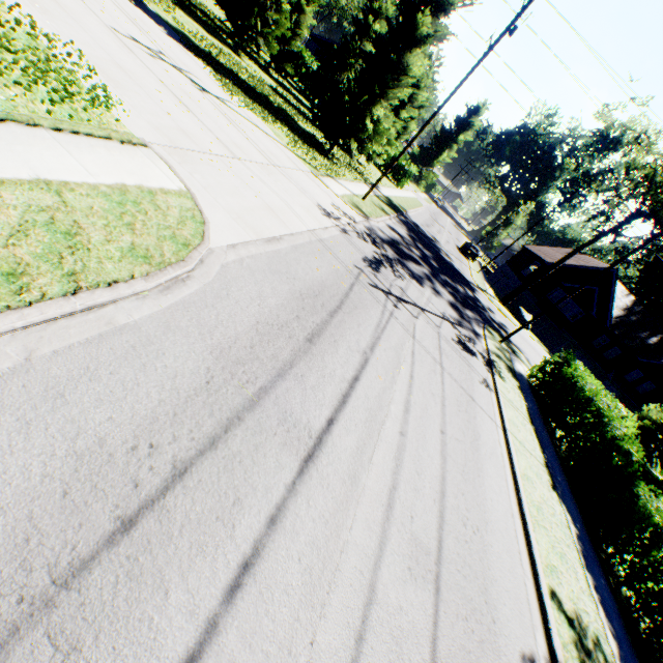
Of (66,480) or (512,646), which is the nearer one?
(66,480)

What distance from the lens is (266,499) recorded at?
399cm

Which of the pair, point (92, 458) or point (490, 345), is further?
point (490, 345)

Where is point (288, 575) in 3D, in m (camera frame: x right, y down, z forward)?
(-0.47, 2.65, 3.61)

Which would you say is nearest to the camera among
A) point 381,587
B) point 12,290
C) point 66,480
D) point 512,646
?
point 66,480

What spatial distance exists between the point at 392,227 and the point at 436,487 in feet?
58.2

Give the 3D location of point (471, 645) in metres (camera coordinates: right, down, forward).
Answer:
(1.96, 4.39, 4.62)

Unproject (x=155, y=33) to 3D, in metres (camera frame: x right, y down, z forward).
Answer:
(-7.22, -12.24, 13.62)

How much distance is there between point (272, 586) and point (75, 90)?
9680 mm

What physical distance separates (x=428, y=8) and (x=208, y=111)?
13873 mm

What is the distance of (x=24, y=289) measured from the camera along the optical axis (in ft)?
11.8

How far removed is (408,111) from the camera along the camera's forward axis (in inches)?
1141

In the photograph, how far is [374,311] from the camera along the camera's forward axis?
33.0 ft

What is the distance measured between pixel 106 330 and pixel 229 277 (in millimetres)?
2623

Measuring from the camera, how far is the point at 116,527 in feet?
9.57

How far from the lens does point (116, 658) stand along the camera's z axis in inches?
96.2

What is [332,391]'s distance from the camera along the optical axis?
618 centimetres

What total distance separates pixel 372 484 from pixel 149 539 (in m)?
3.32

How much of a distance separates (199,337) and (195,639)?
339cm

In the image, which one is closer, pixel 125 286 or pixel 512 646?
pixel 125 286

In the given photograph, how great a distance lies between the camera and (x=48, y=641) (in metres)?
2.29

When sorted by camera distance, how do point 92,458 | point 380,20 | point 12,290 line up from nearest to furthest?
point 92,458 → point 12,290 → point 380,20

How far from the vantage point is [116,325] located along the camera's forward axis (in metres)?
4.16
